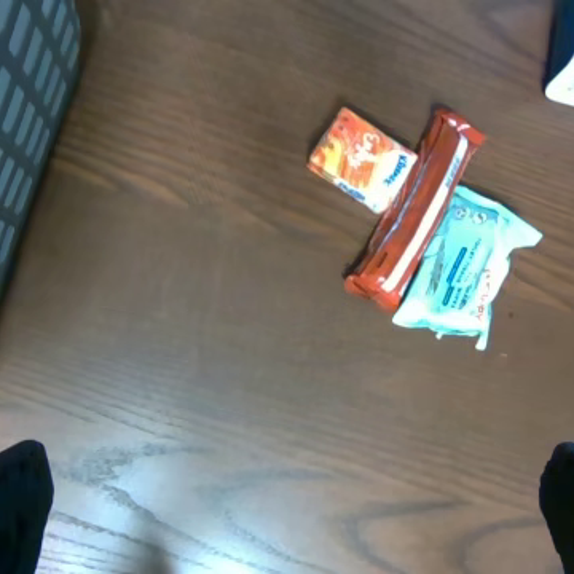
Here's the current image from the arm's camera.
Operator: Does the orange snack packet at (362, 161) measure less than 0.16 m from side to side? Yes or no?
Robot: Yes.
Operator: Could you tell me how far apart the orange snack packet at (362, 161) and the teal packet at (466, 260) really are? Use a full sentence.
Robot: The segment joining the orange snack packet at (362, 161) and the teal packet at (466, 260) has a length of 0.117 m.
